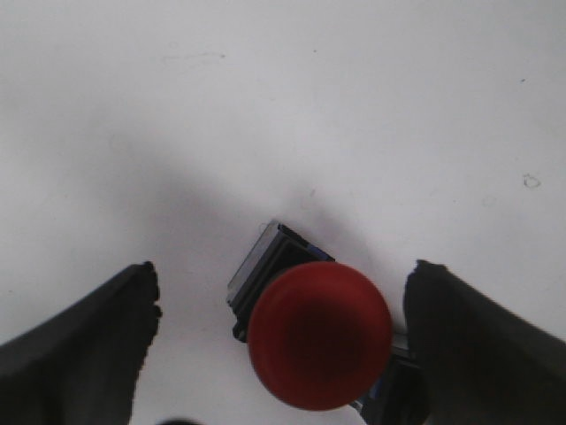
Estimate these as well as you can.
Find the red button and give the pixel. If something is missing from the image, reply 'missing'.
(320,333)
